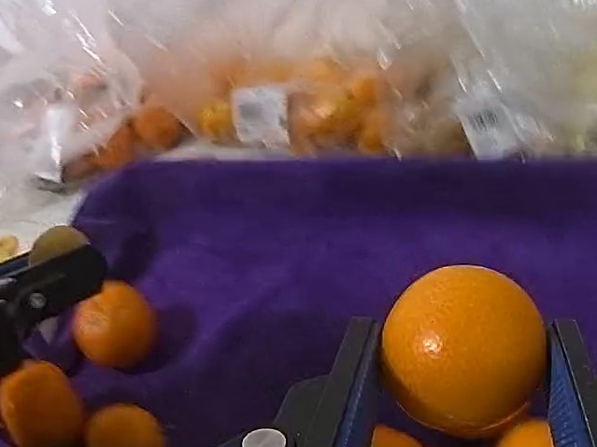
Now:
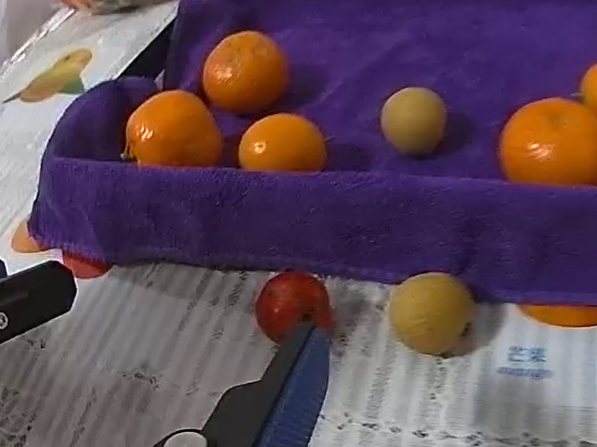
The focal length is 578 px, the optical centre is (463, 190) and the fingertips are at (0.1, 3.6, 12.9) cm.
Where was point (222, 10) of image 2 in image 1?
[115, 231]
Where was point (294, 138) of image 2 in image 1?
[132, 439]
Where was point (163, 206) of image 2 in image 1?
out of view
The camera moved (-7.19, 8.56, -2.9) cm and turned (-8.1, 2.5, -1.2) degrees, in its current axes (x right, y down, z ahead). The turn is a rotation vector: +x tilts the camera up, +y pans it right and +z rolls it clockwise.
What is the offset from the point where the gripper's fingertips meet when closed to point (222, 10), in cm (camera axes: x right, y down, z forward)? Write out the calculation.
Same point in image 1: (115, 231)
Lens distortion: too large to triangulate
Depth by eye ≈ 30.5 cm
Right of the camera ≈ -14.1 cm
Down from the camera ≈ -10.5 cm
From the fingertips = (right, down, depth) - fingertips = (-14.1, -10.5, 30.5) - (0.1, 3.6, 12.9) = (-14.2, -14.1, 17.6) cm
Would the fingertips close on that exact spot? no
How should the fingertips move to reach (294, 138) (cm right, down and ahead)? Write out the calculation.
Same point in image 1: (132, 439)
Lens distortion: too large to triangulate
Depth by eye ≈ 21.0 cm
Right of the camera ≈ -6.4 cm
Down from the camera ≈ -1.9 cm
From the fingertips = (right, down, depth) - fingertips = (-6.4, -1.9, 21.0) - (0.1, 3.6, 12.9) = (-6.5, -5.5, 8.1) cm
Would the fingertips close on that exact spot? no
